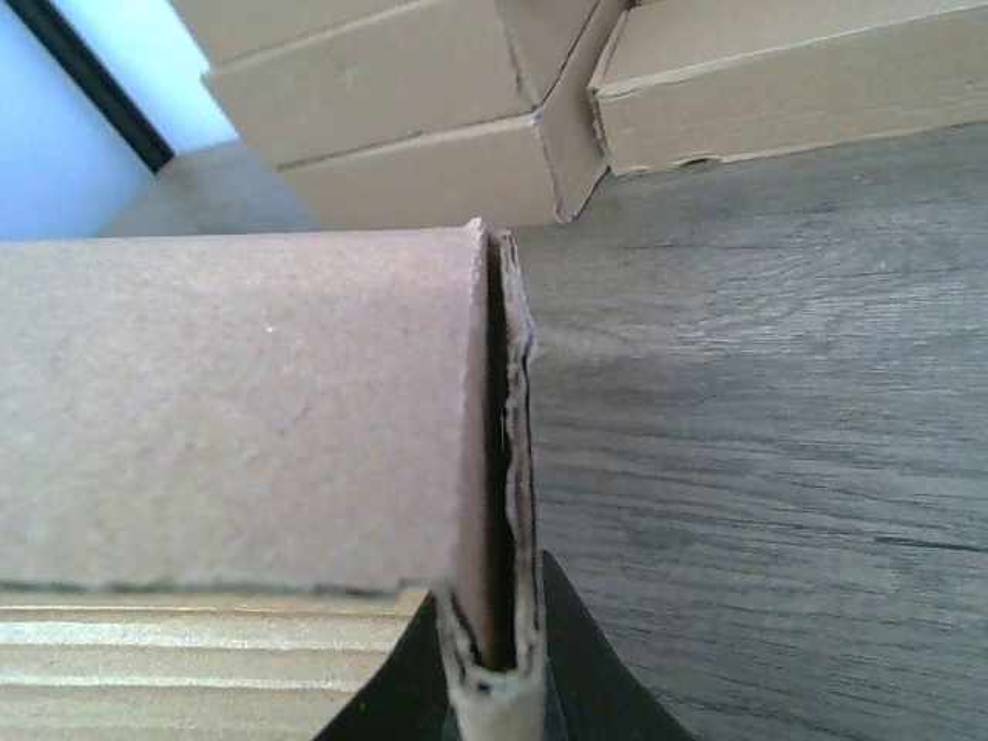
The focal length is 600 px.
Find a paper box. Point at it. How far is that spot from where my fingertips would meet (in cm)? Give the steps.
Where the fingertips would meet: at (501, 587), depth: about 9.5 cm
Paper box: at (417, 68), depth: about 29.0 cm
Forward = object depth - fingertip depth = 29.0 - 9.5 = 19.5 cm
Right of the fingertips: about -3.7 cm
Down from the fingertips: about -18.1 cm
Total distance = sqrt(forward^2 + right^2 + down^2) = sqrt(19.5^2 + (-3.7)^2 + (-18.1)^2) = 26.9 cm
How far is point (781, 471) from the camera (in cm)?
19.6
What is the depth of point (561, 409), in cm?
24.7
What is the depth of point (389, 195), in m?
0.360
